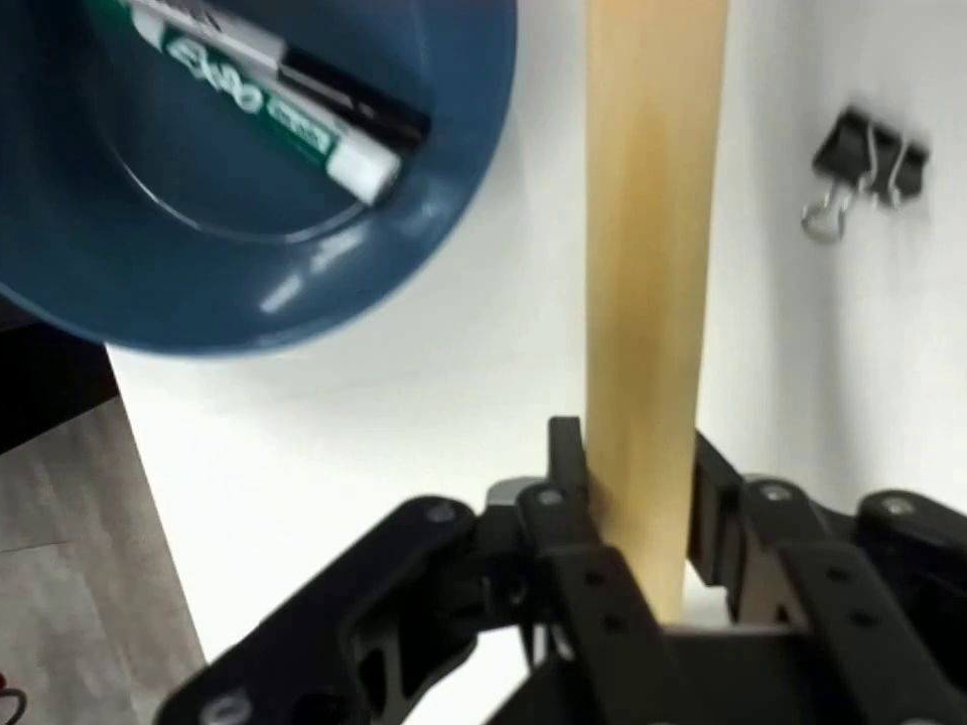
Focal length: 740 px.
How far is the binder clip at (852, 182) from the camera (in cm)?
23.9
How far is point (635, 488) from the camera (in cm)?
13.6
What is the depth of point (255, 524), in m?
0.289
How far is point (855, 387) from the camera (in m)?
0.250
